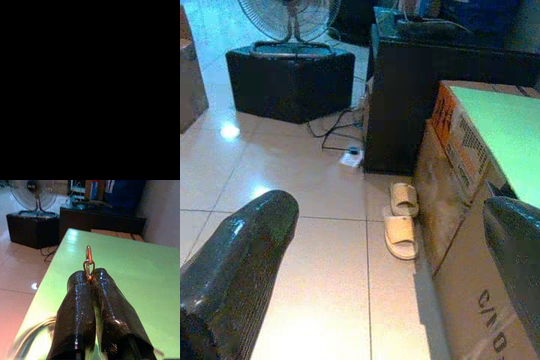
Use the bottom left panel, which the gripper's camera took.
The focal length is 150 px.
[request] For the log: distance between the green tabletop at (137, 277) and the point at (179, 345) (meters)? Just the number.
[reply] 0.178
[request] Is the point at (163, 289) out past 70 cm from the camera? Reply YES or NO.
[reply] NO
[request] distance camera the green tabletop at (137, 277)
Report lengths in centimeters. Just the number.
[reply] 41.2
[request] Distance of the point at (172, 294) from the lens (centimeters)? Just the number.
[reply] 38.2
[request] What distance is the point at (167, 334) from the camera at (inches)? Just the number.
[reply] 11.2
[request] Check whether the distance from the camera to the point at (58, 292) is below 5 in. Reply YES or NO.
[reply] NO
